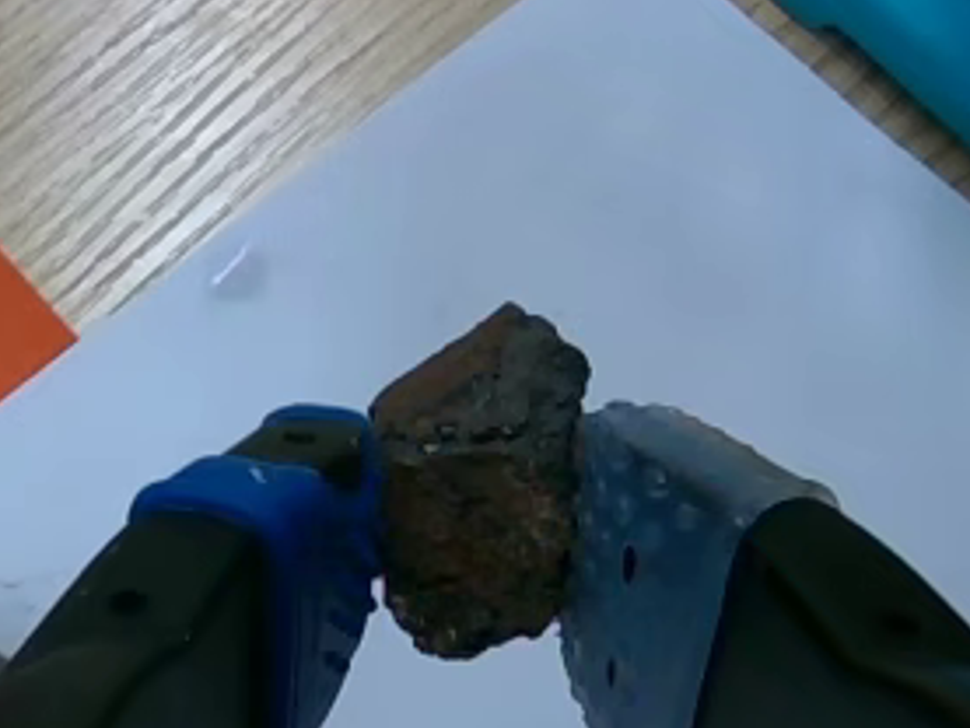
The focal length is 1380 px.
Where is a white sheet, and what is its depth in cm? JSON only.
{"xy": [866, 467], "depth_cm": 20.5}
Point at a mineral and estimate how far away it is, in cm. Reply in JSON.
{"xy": [481, 505], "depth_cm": 13.6}
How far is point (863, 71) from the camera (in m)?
0.22
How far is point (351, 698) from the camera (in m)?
0.20
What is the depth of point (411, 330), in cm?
21.2
